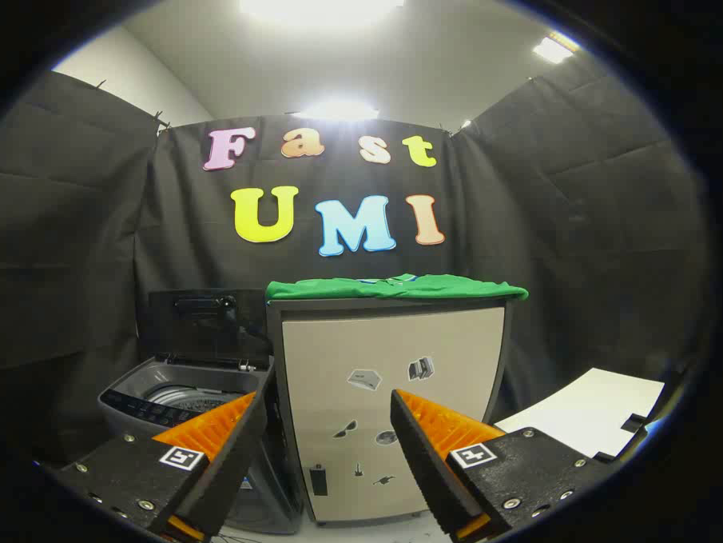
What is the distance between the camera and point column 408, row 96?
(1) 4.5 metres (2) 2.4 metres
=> 2
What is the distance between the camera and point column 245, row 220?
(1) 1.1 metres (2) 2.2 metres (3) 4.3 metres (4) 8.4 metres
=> 1
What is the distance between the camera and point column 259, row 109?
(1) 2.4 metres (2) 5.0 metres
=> 1
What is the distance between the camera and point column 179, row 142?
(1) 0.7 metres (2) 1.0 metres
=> 2
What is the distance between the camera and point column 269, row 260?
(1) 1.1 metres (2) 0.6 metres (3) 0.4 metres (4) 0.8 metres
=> 1
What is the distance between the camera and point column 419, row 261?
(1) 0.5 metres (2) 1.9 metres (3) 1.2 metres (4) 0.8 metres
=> 3
